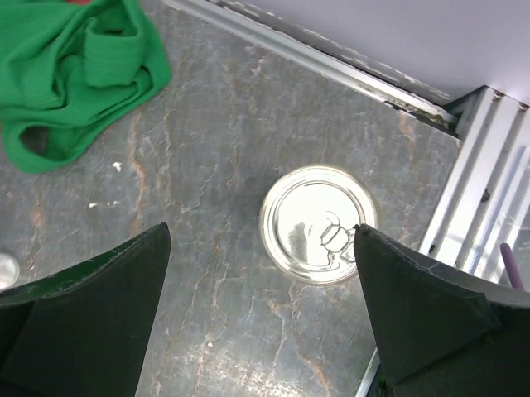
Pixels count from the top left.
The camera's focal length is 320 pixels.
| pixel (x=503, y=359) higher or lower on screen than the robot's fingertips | lower |
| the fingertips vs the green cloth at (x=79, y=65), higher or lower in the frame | lower |
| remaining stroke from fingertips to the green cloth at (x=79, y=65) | 8.3 inches |
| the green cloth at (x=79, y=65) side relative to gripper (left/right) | left |
